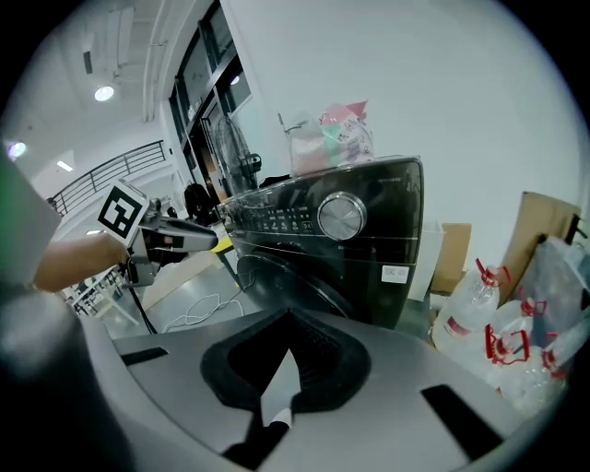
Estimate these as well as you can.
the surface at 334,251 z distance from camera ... 22.7 cm
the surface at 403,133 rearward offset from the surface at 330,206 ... 31.9 cm
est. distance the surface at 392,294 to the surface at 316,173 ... 23.2 cm
